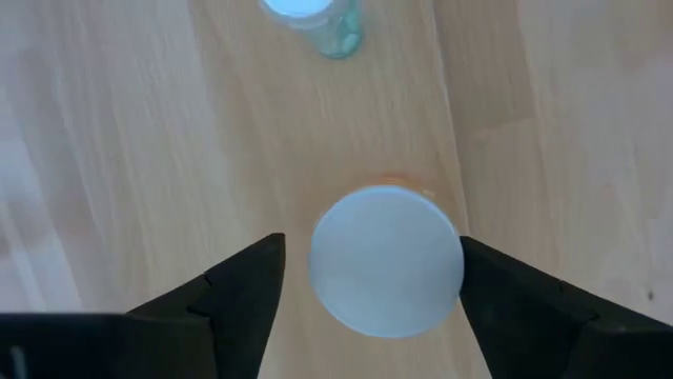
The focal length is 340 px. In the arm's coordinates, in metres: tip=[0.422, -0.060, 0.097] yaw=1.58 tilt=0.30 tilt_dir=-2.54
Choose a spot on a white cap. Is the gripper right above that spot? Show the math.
White cap: at (386, 261)
Where the gripper would land: (370, 252)
Offset right in the image ≈ 0.005 m
Offset up in the image ≈ 0.002 m
Image right, in the arm's axes = (cos(yaw), sin(yaw)) = (cos(1.58), sin(1.58)) = (-0.009, 1.000)
Image up, in the arm's axes = (-sin(yaw), cos(yaw)) = (-1.000, -0.009)
Move = offset right * image right + offset up * image up = 0.005 * (-0.009, 1.000) + 0.002 * (-1.000, -0.009) = (-0.002, 0.005) m
Target = tip + move = (0.422, -0.060) + (-0.002, 0.005) = (0.420, -0.055) m
Length of the move = sqrt((-0.002)^2 + 0.005^2) = 0.005 m
Lined up (within 0.02 m)? 0.005 < 0.02, so yes
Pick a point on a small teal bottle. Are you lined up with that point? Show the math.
Small teal bottle: at (319, 21)
Where the gripper would land: (370, 252)
Offset right in the image ≈ -0.017 m
Offset up in the image ≈ 0.073 m
Image right, in the arm's axes = (cos(yaw), sin(yaw)) = (cos(1.58), sin(1.58)) = (-0.009, 1.000)
Image up, in the arm's axes = (-sin(yaw), cos(yaw)) = (-1.000, -0.009)
Move = offset right * image right + offset up * image up = -0.017 * (-0.009, 1.000) + 0.073 * (-1.000, -0.009) = (-0.073, -0.018) m
Target = tip + move = (0.422, -0.060) + (-0.073, -0.018) = (0.349, -0.078) m
Length of the move = sqrt((-0.073)^2 + (-0.018)^2) = 0.075 m
Lined up (within 0.02 m)? 0.075 >= 0.02, so no
